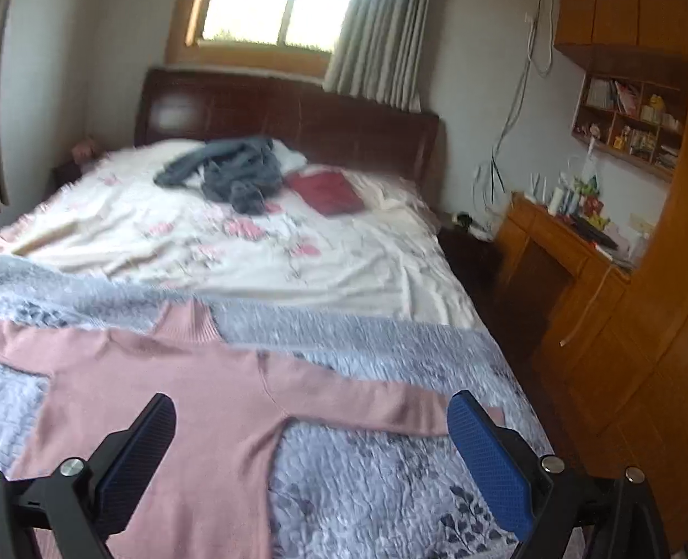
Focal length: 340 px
[request] What is the true 3D distance from the point at column 474, row 199 to the point at column 403, row 110, in metres?
[reply] 0.82
[request] Is the point at column 426, row 106 more distant from the camera than 1 m?
[reply] Yes.
[request] Farther one, the point at column 276, row 237 or the point at column 183, row 488?
[reply] point at column 276, row 237
[request] What's the camera's distance to the point at column 474, row 199, in metres?
[reply] 2.21
[request] What's the camera's distance to the point at column 425, row 37, in metres?
[reply] 1.64
[request] What's the depth of the point at column 156, row 59 in this frame, in metres?
[reply] 1.54
[request] How far does the camera sit from the point at column 403, row 110, in metres?
[reply] 1.81
[request] Please estimate how far the point at column 183, row 488 lies from the point at column 425, row 37. Give it in metres.
[reply] 2.32
